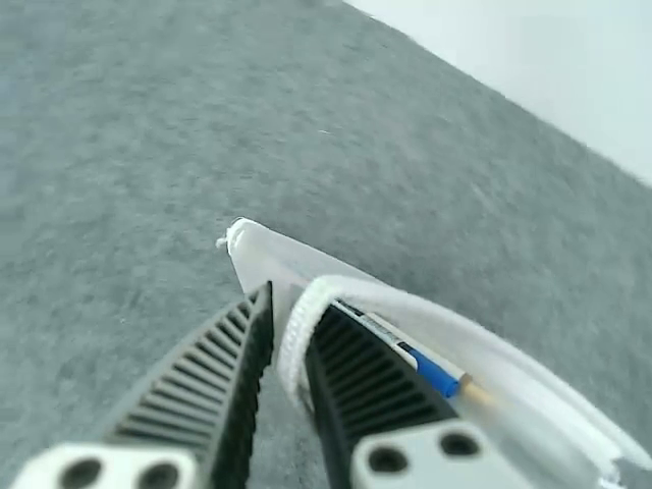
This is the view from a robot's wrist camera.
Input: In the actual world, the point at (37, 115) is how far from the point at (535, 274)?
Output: Roughly 37.8 centimeters.
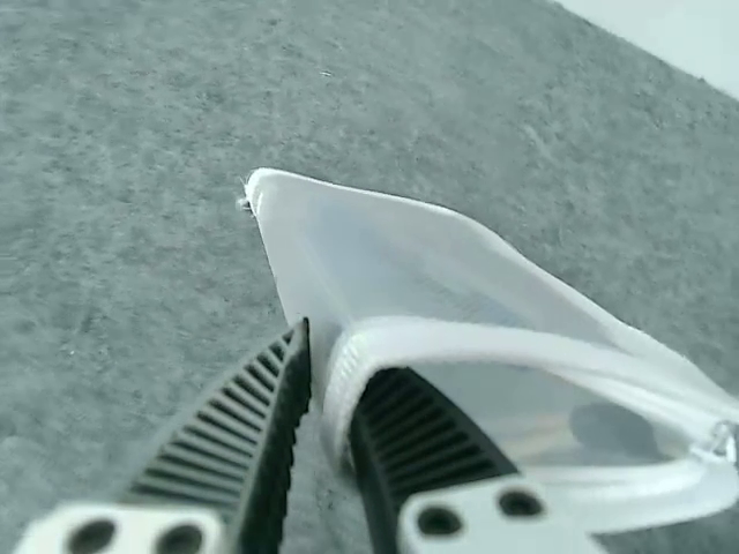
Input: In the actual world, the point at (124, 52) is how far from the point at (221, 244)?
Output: Roughly 12.2 centimeters.
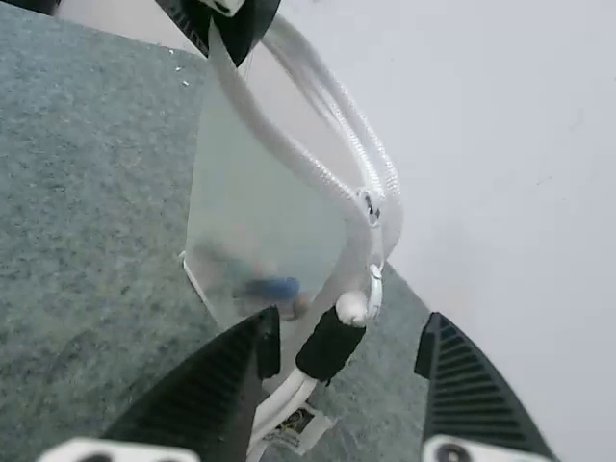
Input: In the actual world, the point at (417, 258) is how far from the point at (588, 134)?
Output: Roughly 19.8 centimeters.
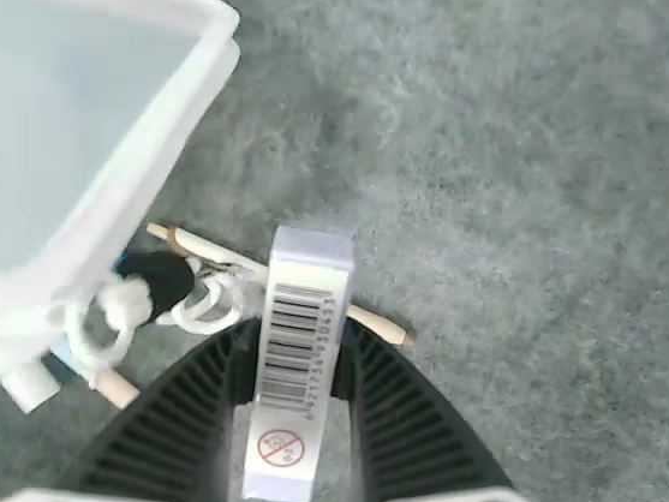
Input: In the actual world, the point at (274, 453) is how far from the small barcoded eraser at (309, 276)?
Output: Roughly 4.6 centimeters.
